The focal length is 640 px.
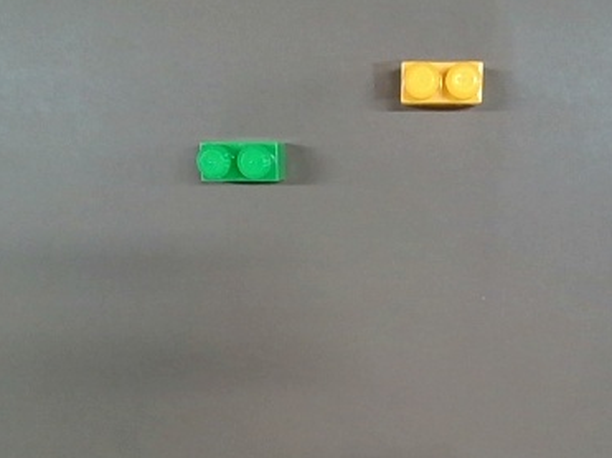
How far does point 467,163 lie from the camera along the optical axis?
530 millimetres

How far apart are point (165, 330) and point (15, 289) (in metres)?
0.141

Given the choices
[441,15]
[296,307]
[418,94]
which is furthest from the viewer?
[296,307]

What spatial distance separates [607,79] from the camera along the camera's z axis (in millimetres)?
508

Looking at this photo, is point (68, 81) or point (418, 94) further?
point (68, 81)

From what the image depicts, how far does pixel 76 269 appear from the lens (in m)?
0.585

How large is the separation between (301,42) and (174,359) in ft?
0.981

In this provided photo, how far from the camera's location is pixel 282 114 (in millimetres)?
547

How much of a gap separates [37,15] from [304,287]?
0.321 m

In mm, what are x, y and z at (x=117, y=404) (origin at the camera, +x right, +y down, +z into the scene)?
(-173, 162, 594)

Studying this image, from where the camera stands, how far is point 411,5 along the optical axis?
52.4 centimetres

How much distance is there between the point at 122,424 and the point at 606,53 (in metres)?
0.531

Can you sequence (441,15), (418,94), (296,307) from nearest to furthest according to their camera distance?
1. (418,94)
2. (441,15)
3. (296,307)

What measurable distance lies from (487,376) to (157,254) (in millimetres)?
310

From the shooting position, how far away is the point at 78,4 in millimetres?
561

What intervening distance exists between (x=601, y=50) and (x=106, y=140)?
42.0 centimetres

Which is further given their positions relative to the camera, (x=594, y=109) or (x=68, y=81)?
(x=68, y=81)

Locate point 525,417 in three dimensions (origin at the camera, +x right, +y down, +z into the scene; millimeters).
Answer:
(195, 168, 545)

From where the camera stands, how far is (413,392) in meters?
0.556

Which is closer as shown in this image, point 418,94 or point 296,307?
point 418,94

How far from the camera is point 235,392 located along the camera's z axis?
57.8cm

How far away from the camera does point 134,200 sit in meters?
0.572

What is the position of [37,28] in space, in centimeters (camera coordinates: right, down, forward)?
(-22.5, -16.8, 56.8)
